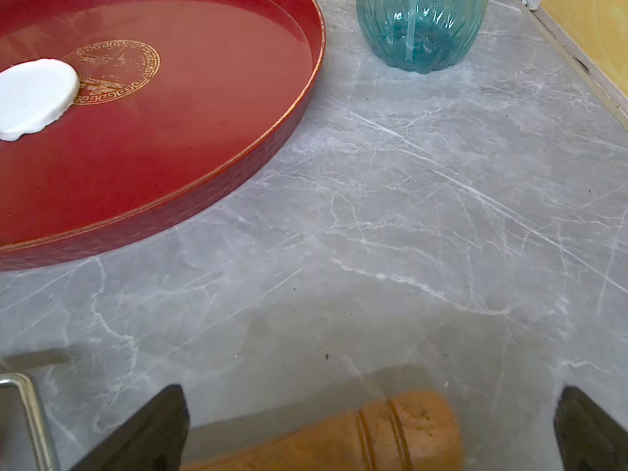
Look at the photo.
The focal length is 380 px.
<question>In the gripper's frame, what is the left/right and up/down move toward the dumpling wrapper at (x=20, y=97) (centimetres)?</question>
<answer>21.4 cm left / 3.0 cm up.</answer>
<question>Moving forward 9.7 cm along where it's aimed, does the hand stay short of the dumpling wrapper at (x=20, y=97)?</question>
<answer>Yes.</answer>
